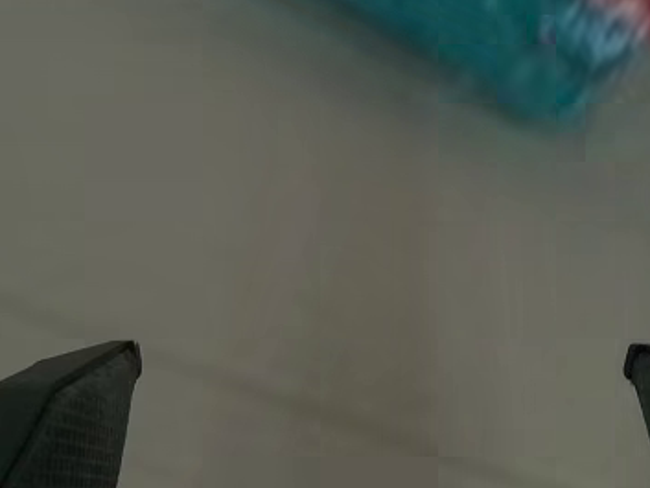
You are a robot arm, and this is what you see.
In this image, which is closer: the spot at pixel (91, 424) or the spot at pixel (409, 271)? Answer: the spot at pixel (91, 424)
Distance of the spot at pixel (404, 350) relative to the spot at pixel (72, 485), in millimeters? A rough figure will do. Answer: 225 millimetres
How far is the spot at pixel (45, 365) from where the picture was taken, in millimeters? A rough figure will do. Answer: 85 millimetres
